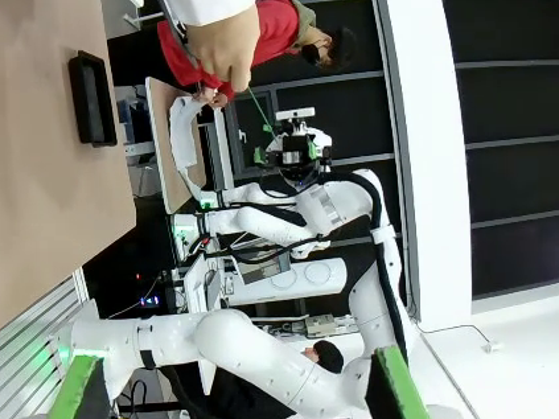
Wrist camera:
**Question:** Checking: how far is point [420, 361] from my camera right now in feet?
**Answer:** ~14.0 feet

**Question:** If I drew a straight line from point [480, 190] to point [521, 68], how long would it be in feet?
**Answer:** ~4.7 feet

**Question:** What's the range from the camera to point [402, 156] in feet?
**Answer:** ~15.5 feet

**Question:** Let me know whether point [283, 235] is farther from the camera than 5 feet. Yes or no?
**Answer:** yes

**Question:** Please report the distance between the lens and point [508, 197]. Give it in feet.
**Answer:** ~15.8 feet

**Question:** Please verify whether the lens is less than 29 feet from point [480, 190]. Yes or no?
**Answer:** yes

**Question:** Point [283, 235] from point [508, 197], distance in feet?
**Answer:** ~12.2 feet

**Question:** Please estimate how far point [420, 361] lies from point [390, 15]. Give it in feet.
**Answer:** ~11.0 feet

